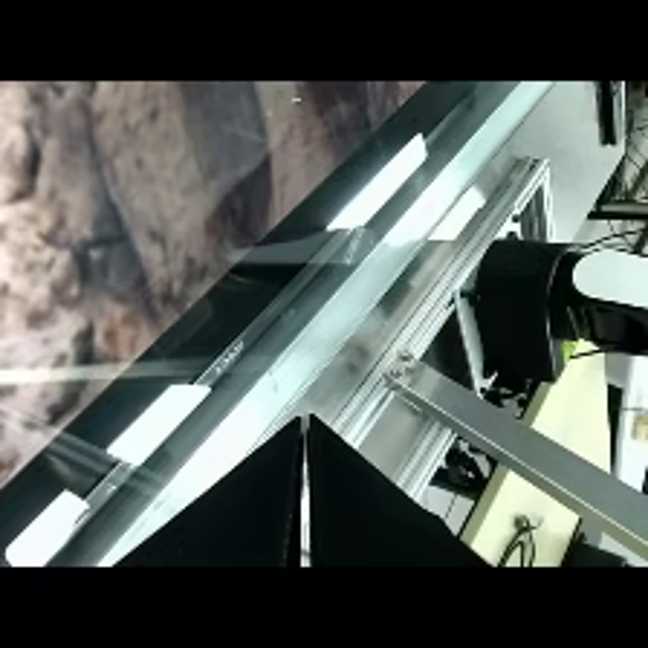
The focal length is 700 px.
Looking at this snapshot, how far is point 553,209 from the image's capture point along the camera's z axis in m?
0.86

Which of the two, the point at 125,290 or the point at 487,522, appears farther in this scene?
the point at 487,522

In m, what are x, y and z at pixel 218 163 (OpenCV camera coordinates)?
(-0.050, -0.104, 0.419)

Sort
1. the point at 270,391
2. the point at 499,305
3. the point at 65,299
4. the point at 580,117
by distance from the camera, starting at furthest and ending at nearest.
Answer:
the point at 580,117, the point at 499,305, the point at 270,391, the point at 65,299

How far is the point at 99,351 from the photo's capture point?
376 millimetres

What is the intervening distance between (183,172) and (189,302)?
7.8 centimetres

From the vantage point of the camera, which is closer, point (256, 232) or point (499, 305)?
point (256, 232)

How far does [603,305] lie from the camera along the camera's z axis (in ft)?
1.92

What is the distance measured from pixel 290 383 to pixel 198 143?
178 millimetres

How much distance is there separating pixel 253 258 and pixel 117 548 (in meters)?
0.20

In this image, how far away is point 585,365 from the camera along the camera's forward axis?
94.2cm

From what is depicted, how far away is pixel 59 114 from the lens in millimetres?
327

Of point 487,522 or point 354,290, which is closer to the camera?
point 354,290

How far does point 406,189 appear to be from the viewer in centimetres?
59.0

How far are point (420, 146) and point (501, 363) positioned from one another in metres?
0.23

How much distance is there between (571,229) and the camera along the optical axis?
0.93 metres

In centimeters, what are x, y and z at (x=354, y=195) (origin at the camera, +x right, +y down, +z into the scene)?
(4.1, -10.9, 54.2)

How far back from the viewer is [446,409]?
0.52 m

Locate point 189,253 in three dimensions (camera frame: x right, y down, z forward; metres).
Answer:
(-0.067, -0.049, 0.414)

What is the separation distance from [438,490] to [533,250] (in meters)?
0.25

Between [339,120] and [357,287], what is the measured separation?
12.5 centimetres

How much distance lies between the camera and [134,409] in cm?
40.5

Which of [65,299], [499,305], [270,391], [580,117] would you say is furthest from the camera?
[580,117]
